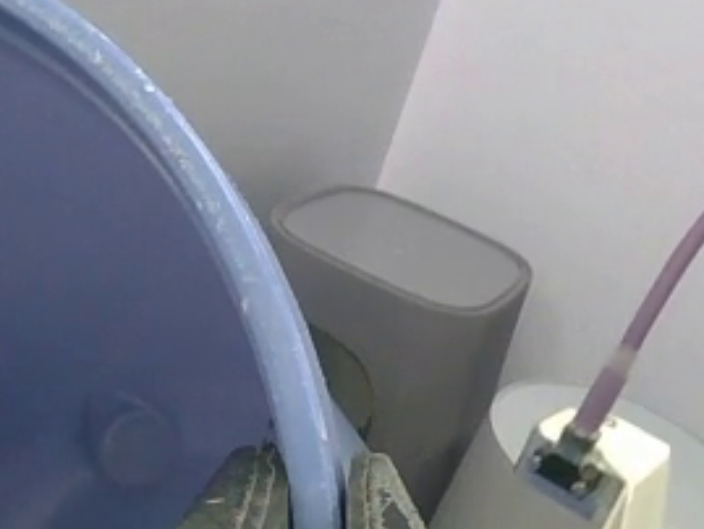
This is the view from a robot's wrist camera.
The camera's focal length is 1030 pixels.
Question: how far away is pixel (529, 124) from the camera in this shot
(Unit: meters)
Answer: 0.95 m

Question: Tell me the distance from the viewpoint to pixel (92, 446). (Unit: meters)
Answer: 0.21 m

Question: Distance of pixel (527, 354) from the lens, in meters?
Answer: 0.97 m

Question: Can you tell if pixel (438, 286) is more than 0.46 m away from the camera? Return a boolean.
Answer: true

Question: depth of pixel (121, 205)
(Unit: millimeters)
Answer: 190 mm

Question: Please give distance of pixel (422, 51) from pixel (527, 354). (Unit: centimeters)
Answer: 31 cm

